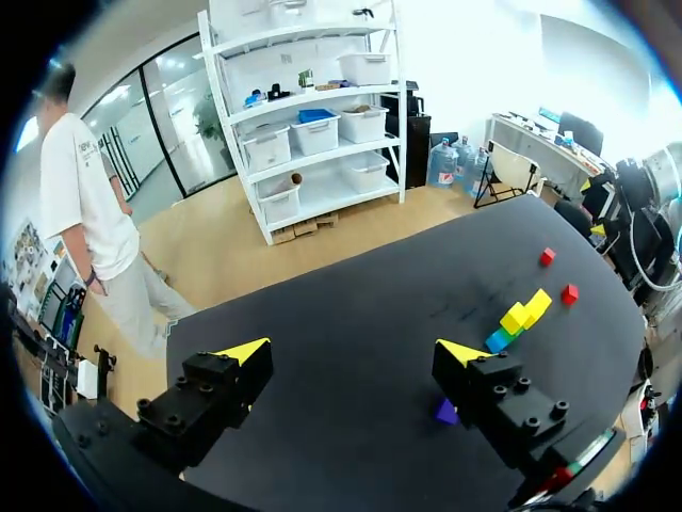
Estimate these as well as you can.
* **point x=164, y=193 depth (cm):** 221.4
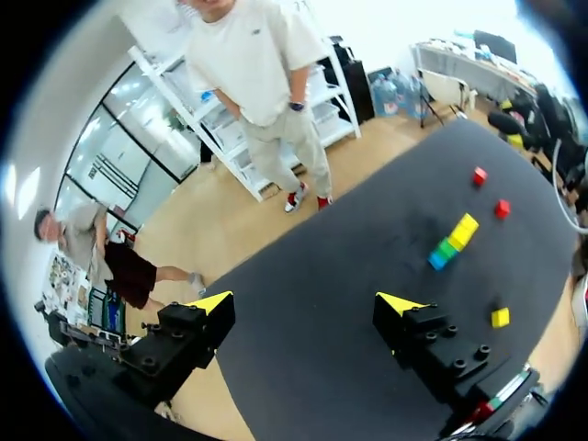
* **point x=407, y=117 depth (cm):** 160.2
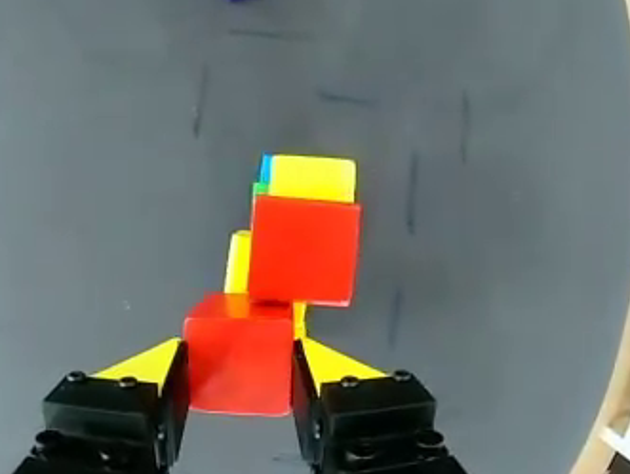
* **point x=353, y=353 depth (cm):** 23.9
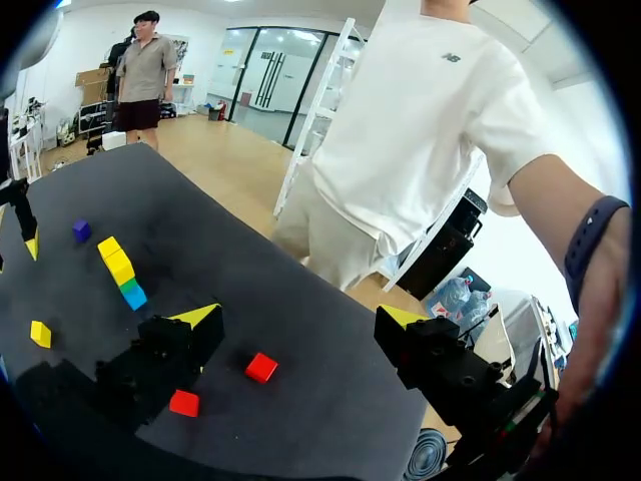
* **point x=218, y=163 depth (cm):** 218.2
